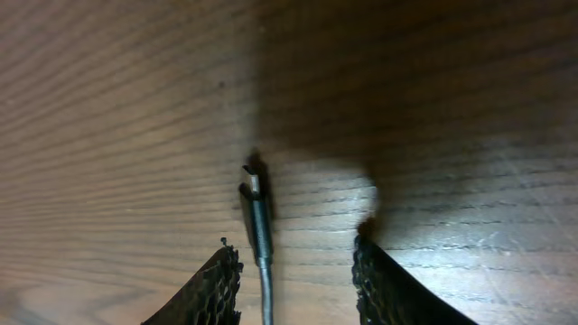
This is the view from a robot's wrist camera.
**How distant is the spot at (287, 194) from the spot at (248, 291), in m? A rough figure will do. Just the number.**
0.06

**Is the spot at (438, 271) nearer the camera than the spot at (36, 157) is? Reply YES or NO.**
YES

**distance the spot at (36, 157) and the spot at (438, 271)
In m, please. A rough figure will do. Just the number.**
0.16

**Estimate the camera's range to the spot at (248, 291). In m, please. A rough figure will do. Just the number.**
0.13

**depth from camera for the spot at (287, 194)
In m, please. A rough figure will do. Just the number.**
0.09

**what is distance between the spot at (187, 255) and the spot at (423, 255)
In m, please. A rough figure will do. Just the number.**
0.10

